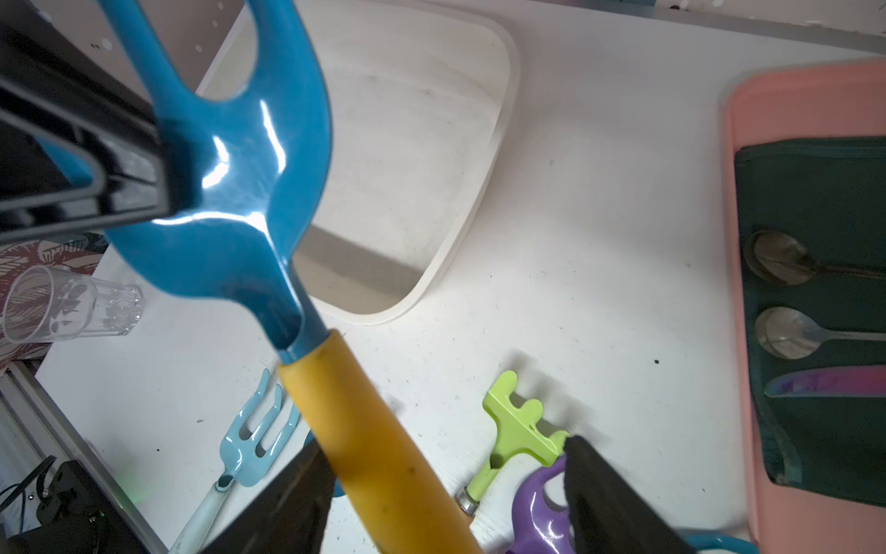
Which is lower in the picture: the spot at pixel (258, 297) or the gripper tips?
The gripper tips are lower in the picture.

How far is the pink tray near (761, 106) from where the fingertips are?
14.8 inches away.

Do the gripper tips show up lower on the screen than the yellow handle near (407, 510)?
No.

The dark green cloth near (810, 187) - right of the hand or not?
yes

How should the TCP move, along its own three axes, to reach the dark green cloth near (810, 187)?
Go 11.3 inches right, 1.4 inches up and 7.4 inches forward.

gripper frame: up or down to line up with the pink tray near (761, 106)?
In the tool frame, pointing straight at the pink tray near (761, 106) requires the gripper to move up.

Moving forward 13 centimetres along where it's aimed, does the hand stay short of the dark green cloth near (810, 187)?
yes

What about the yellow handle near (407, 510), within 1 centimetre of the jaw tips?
no

